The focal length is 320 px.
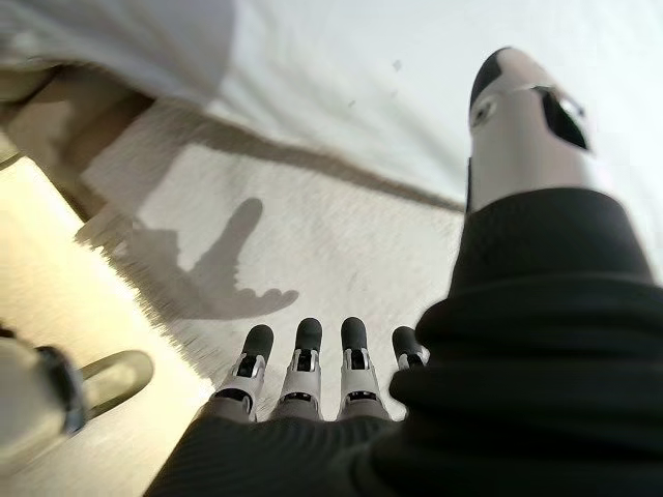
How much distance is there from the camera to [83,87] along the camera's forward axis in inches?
9.86

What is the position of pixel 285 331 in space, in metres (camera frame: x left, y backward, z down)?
(0.035, -0.256, 0.062)

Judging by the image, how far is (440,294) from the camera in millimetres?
250

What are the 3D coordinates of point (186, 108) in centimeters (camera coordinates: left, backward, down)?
(10.9, -24.6, -11.3)

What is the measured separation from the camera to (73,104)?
253 millimetres

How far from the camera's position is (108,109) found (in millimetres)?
252

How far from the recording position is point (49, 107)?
255 mm

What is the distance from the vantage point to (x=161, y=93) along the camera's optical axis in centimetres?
24.4

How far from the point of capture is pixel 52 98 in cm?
25.4

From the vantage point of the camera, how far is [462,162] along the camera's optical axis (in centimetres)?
23.1
